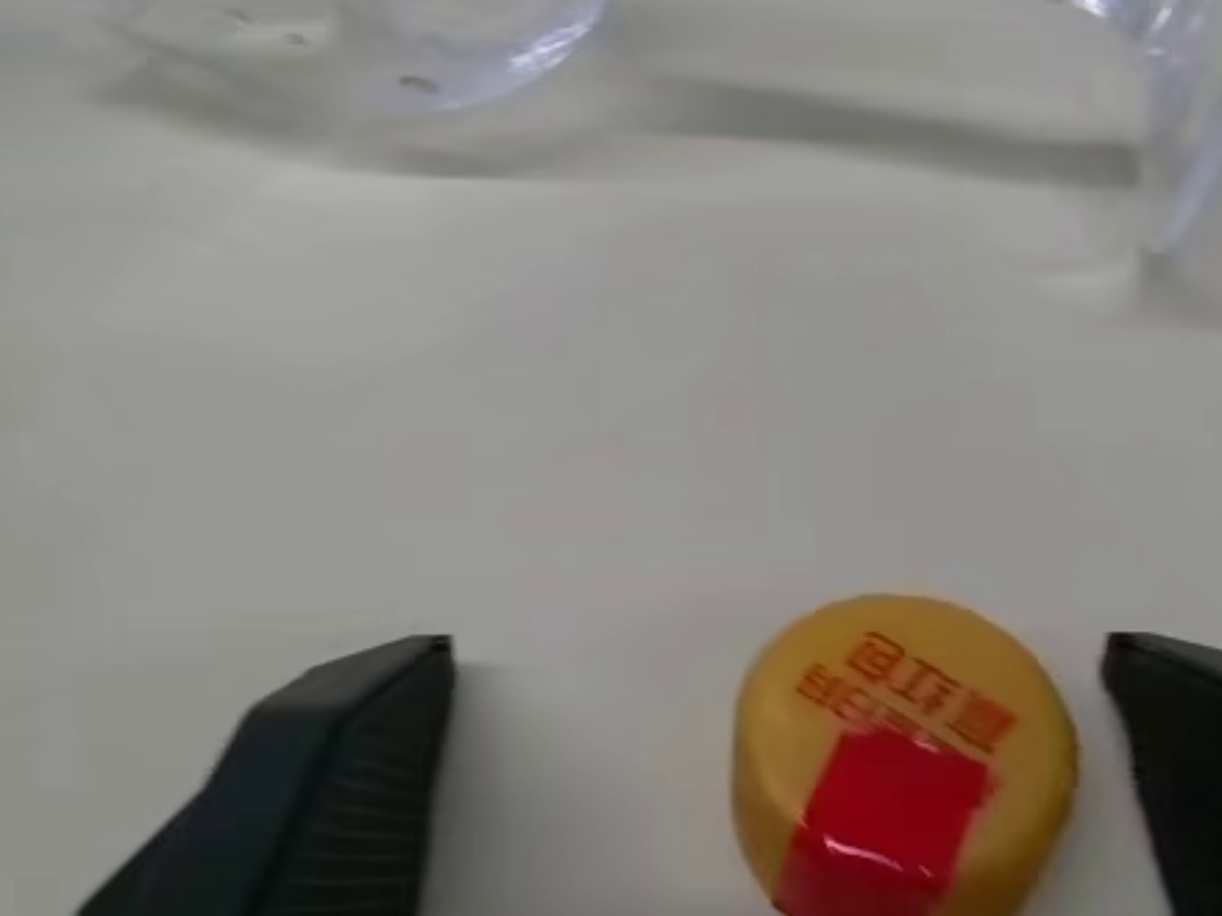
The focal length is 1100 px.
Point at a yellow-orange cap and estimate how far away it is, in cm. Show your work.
Position in the image: (908, 744)
Opposite edges: (736, 779), (1075, 779)
Apparent size = 1075 - 736 = 339 px
Physical size ≈ 2.8 cm
Depth = focal length · physical size / apparent size = 1100 · 2.8 / 339 = 9.1 cm
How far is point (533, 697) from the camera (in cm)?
10.5
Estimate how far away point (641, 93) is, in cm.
16.4
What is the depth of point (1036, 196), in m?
0.153
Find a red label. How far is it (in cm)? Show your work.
Position in the image: (894, 803)
Opposite edges: (809, 807), (954, 871)
Apparent size = √((954 - 809)² + (871 - 807)²) = 158 px
Physical size ≈ 1.2 cm
Depth = focal length · physical size / apparent size = 1100 · 1.2 / 158 = 8.4 cm
